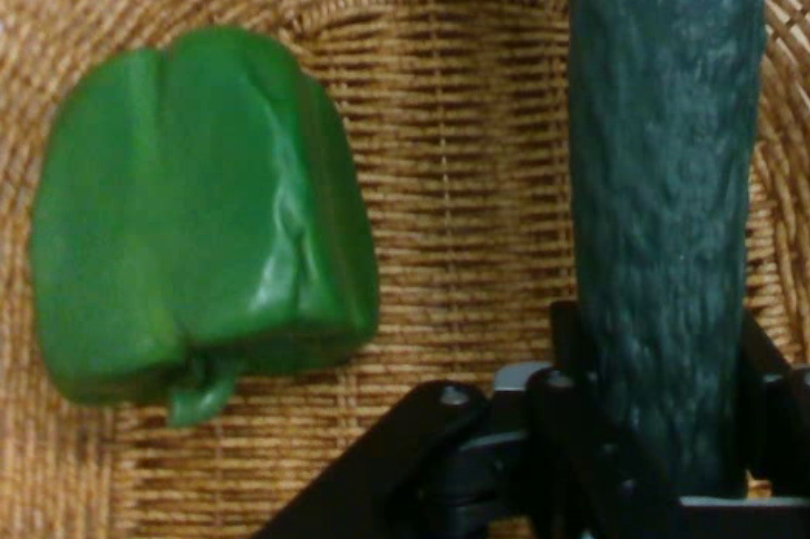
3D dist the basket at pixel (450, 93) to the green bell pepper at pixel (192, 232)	8.9 cm
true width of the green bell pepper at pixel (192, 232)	7.3 cm
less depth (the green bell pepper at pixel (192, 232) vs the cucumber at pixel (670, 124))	the cucumber
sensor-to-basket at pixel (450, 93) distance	25.6 cm
